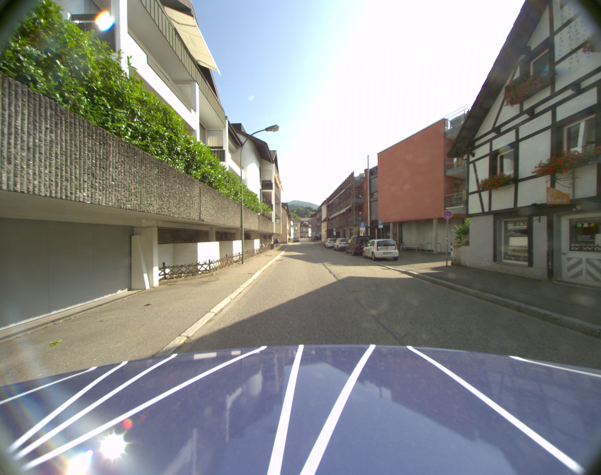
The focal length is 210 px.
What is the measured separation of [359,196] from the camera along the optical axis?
31639 millimetres

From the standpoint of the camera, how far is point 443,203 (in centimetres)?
1624

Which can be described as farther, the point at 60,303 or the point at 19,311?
the point at 60,303

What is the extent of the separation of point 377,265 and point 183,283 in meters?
10.4

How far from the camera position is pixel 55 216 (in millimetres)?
4034

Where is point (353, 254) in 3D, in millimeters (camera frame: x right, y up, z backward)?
(4745, -1351, -19381)

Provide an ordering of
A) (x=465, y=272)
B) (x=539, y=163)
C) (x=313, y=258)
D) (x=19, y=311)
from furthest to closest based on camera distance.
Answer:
1. (x=313, y=258)
2. (x=465, y=272)
3. (x=539, y=163)
4. (x=19, y=311)

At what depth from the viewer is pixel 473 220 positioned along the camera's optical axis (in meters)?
9.40

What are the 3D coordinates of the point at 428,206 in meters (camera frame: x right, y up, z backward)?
(10.46, 2.78, -17.38)

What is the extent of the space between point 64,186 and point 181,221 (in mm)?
2987

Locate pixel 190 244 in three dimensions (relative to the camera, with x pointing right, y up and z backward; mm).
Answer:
(-5238, -213, -9918)

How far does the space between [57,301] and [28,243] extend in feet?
4.63

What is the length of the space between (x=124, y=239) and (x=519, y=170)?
13335mm

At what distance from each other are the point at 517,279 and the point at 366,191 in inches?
867

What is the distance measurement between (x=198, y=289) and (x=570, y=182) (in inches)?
448

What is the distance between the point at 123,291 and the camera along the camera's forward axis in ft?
21.6

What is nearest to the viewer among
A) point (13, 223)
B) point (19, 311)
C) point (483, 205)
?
point (13, 223)

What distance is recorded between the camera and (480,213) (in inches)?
352

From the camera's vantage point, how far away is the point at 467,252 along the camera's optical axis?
9806 mm

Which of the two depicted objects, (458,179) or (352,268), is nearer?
(352,268)

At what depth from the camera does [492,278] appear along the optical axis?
7929 millimetres

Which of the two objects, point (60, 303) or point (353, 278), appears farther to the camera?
point (353, 278)

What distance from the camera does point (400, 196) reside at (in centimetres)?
2015
